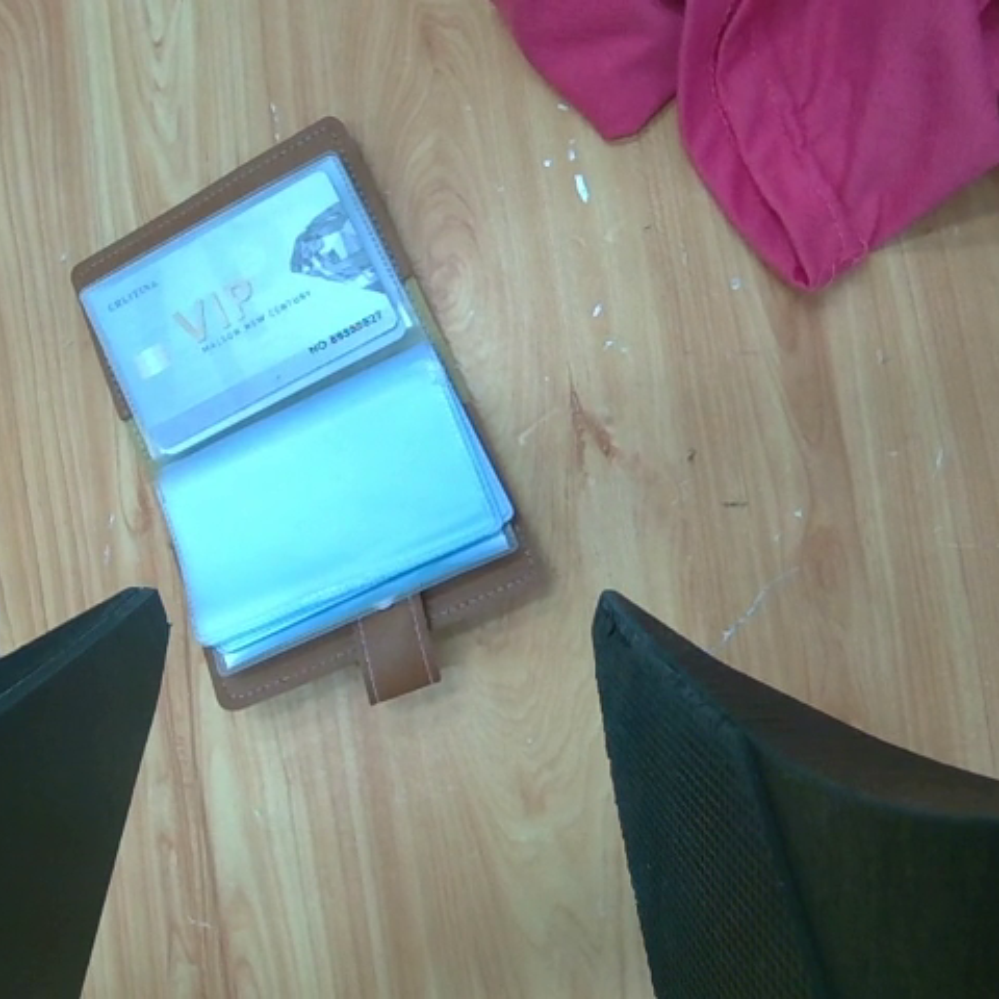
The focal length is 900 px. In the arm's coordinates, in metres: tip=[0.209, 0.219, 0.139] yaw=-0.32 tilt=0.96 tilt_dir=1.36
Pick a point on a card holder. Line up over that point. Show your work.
Card holder: at (300, 458)
Where the gripper would land: (442, 596)
Error right in the image ≈ -0.043 m
Error up in the image ≈ 0.041 m
Image right, in the arm's axes = (cos(yaw), sin(yaw)) = (cos(-0.32), sin(-0.32)) = (0.949, -0.315)
Image up, in the arm's axes = (-sin(yaw), cos(yaw)) = (0.315, 0.949)
Move = error right · image right + error up · image up = -0.043 · (0.949, -0.315) + 0.041 · (0.315, 0.949) = (-0.028, 0.052) m
New position = tip + move = (0.209, 0.219) + (-0.028, 0.052) = (0.181, 0.271) m
Distance to move = √((-0.028)² + 0.052²) = 0.059 m
Lined up to begin with (within 0.02 m)? 0.059 ≥ 0.02, so no
